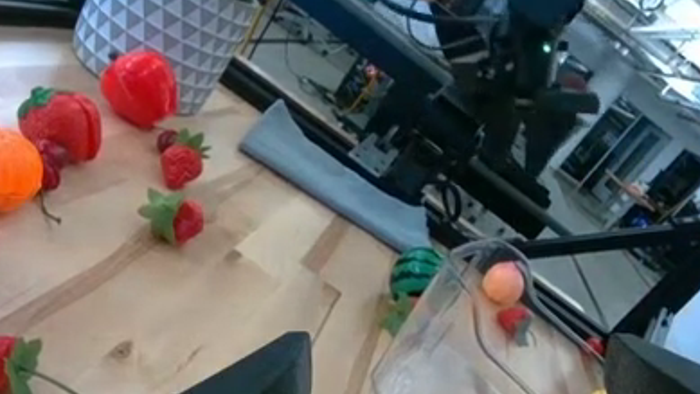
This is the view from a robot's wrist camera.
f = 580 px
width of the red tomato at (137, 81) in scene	2 inches
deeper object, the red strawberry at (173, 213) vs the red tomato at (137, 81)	The red tomato
